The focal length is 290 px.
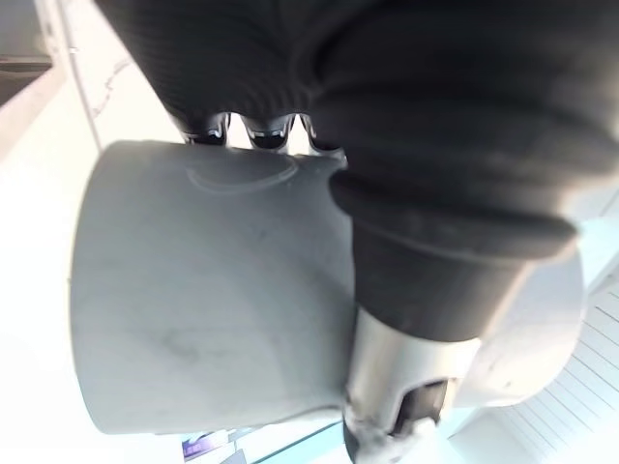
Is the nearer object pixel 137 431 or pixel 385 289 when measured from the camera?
pixel 385 289

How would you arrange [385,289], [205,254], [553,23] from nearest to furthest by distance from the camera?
[553,23] < [385,289] < [205,254]

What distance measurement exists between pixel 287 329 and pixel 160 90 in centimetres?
7.0

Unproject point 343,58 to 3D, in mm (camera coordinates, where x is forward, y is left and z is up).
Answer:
(49, -4, 31)

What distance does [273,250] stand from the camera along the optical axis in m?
0.084

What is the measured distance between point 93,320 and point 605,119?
114 mm

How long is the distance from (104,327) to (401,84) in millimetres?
89

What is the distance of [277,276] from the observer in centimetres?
8.3

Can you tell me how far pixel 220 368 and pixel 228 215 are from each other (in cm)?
4.4

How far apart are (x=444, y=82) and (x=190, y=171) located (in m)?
0.075

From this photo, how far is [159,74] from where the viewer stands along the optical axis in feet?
0.219

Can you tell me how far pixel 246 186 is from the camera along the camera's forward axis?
0.090 m

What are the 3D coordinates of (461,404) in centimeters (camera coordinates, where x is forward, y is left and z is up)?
(10.8, -5.3, -6.0)

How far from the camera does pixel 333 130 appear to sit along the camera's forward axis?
0.180 ft

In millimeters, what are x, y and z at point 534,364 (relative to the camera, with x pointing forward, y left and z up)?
(104, -77, -44)

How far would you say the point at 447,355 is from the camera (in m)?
0.065

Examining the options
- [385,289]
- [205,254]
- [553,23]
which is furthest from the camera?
[205,254]

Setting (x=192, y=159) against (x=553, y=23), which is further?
(x=192, y=159)

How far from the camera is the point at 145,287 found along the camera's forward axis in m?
0.079

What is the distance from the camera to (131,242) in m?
0.080

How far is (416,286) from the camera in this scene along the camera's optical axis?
0.191ft

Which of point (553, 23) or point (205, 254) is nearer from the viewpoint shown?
point (553, 23)

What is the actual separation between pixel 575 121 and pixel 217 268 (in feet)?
0.265
